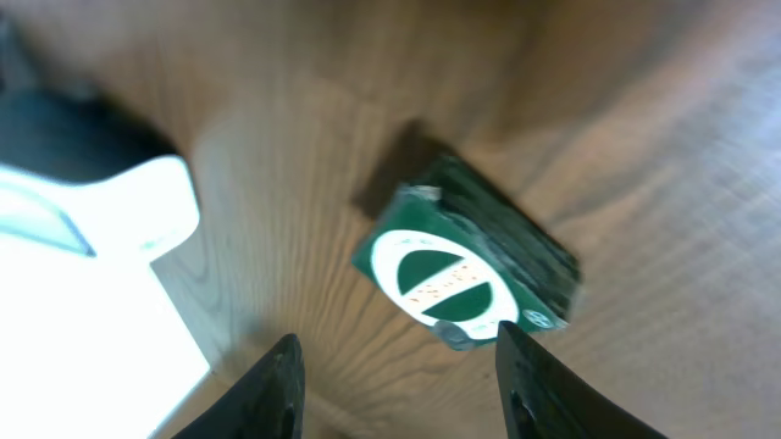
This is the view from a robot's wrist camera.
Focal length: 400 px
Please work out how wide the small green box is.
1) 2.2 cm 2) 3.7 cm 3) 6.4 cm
3
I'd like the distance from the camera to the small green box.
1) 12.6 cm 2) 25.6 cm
1
